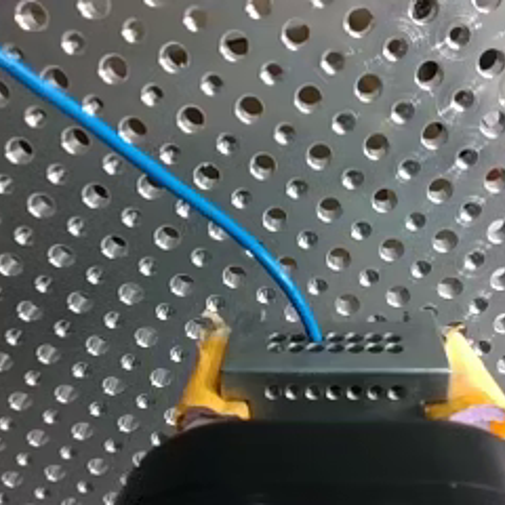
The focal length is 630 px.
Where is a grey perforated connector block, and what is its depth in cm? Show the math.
Position in the image: (362, 375)
Edges: (223, 370), (449, 367)
Apparent span = √((449 - 223)² + (370 - 367)²) = 226 px
Real span ≈ 4.3 cm
Distance from the camera = focal length × real span / apparent span = 630 × 4.3 / 226 = 12.0 cm
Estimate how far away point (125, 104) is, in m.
0.21
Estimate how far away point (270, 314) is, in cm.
24.7
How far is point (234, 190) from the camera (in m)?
0.22
